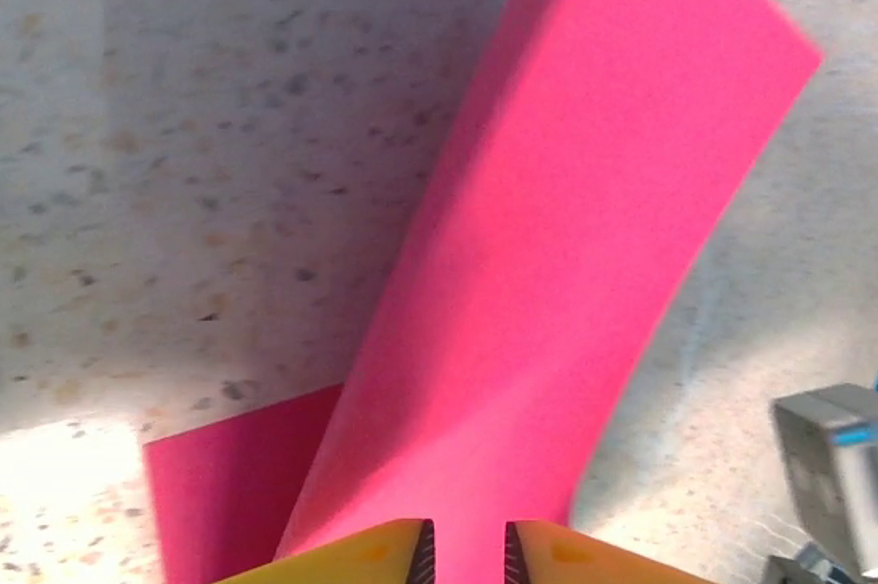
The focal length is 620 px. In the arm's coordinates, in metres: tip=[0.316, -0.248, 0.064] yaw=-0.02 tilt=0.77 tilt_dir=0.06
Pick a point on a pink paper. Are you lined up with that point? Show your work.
Pink paper: pixel (225, 479)
Spot straight below the gripper: (288, 408)
Gap right in the image ≈ -0.016 m
Gap up in the image ≈ -0.010 m
Image right, in the arm's axes = (cos(yaw), sin(yaw)) = (cos(-0.02), sin(-0.02)) = (1.000, -0.020)
Image up, in the arm's axes = (-sin(yaw), cos(yaw)) = (0.020, 1.000)
Move = gap right × image right + gap up × image up = -0.016 × (1.000, -0.020) + (-0.010) × (0.020, 1.000) = (-0.016, -0.010) m
Goal = tip + move = (0.316, -0.248) + (-0.016, -0.010) = (0.300, -0.258) m
Distance to move = √((-0.016)² + (-0.010)²) = 0.019 m
Lined up (within 0.02 m)? 0.019 < 0.02, so yes
